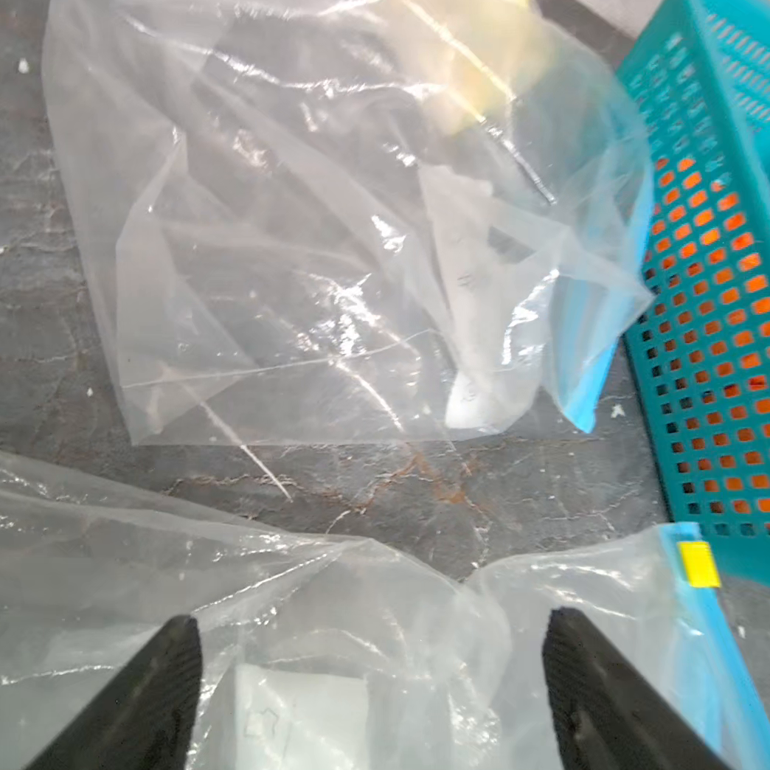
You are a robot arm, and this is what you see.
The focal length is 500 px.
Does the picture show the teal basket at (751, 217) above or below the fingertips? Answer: Above.
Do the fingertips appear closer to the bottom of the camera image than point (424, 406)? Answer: Yes.
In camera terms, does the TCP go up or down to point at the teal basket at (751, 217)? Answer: Up.
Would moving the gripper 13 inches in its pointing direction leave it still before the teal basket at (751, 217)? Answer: No.
